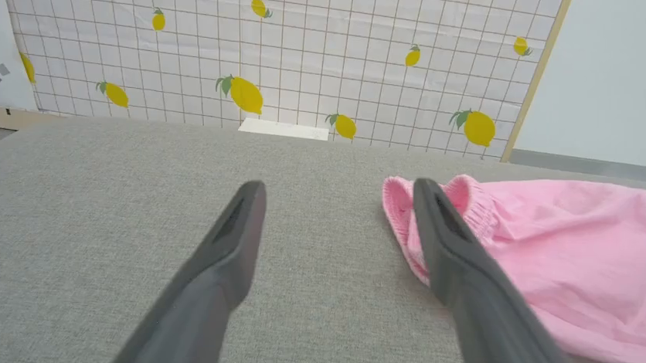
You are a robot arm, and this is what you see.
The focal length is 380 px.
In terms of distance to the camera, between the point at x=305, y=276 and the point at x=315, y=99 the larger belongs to the point at x=315, y=99.
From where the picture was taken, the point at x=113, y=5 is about 82.8 cm away.
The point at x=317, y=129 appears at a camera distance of 95.4 cm.
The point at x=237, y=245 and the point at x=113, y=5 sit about 96.6 cm from each other.
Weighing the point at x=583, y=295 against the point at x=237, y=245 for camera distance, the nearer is the point at x=237, y=245.
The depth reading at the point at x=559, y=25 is 78.6 cm.
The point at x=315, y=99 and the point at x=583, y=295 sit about 76.2 cm from each other.
